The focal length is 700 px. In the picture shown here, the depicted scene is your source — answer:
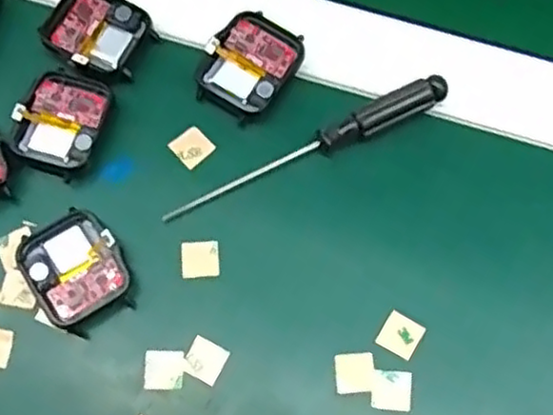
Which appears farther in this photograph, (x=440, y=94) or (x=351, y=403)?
(x=440, y=94)

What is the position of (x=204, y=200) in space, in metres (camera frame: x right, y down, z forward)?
(-0.031, -0.003, 0.301)

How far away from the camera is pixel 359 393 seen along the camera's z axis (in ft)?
0.89

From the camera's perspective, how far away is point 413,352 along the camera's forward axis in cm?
27.7

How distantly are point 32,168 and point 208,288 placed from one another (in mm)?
93

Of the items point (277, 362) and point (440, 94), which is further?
point (440, 94)

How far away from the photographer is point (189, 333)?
281 millimetres

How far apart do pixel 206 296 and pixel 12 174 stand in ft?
0.32

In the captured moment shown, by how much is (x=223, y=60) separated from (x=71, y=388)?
0.508ft

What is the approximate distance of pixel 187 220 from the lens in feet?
0.97

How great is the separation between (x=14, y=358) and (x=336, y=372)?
0.13 meters

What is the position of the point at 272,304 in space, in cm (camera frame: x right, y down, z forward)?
(-0.2, 4.0, 28.3)

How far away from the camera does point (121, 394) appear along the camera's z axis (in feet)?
0.89

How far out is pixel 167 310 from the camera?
0.28 meters

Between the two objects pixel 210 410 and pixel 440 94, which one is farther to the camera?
pixel 440 94

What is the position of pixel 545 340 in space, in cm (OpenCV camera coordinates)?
(11.0, 5.4, 28.1)

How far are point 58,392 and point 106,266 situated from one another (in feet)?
0.18

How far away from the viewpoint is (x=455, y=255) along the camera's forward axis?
0.29 metres

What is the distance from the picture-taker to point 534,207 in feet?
0.97

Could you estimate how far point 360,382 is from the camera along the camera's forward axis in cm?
27.3

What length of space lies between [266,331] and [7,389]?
107 mm
